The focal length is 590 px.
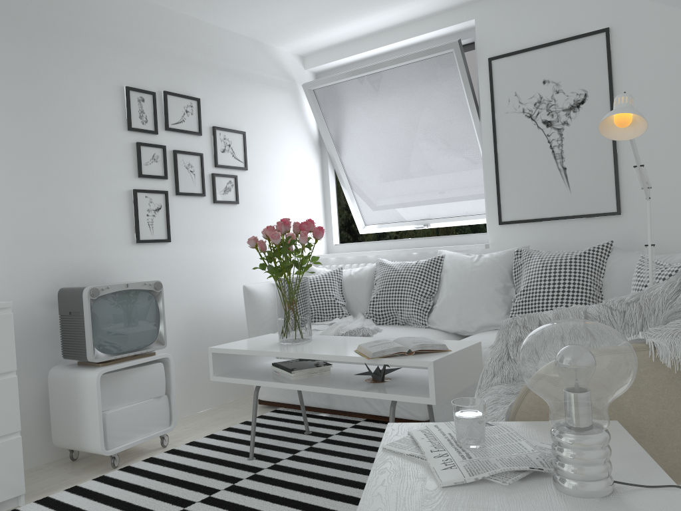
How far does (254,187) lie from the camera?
13.6 feet

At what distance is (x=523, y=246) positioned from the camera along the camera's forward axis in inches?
135

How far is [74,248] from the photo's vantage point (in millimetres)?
3041

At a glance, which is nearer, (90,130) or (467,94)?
(90,130)

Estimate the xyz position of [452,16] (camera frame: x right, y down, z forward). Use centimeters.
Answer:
(75, -159, 393)

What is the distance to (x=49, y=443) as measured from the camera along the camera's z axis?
289 centimetres

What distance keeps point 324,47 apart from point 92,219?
2273mm

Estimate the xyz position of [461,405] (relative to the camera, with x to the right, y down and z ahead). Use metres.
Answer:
(0.24, 0.29, 1.15)

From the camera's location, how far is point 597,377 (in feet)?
2.89

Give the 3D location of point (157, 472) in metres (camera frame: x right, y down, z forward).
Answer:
(-0.82, 0.97, 2.63)

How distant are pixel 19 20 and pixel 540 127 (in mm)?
2906

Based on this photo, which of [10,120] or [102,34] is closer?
[10,120]

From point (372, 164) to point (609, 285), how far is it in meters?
2.18

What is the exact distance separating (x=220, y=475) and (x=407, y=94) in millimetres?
2825

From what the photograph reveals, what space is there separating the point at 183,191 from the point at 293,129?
48.1 inches

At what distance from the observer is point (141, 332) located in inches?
114

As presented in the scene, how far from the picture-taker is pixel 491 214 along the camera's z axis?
12.6 feet

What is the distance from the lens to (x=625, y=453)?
3.65ft

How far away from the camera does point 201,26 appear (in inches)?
150

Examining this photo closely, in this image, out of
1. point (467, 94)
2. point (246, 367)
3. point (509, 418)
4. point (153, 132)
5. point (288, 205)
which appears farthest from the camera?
point (288, 205)

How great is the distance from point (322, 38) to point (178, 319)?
2.26 m

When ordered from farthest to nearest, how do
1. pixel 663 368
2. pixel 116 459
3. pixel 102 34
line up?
pixel 102 34 > pixel 116 459 > pixel 663 368

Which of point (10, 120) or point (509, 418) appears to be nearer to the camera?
point (509, 418)
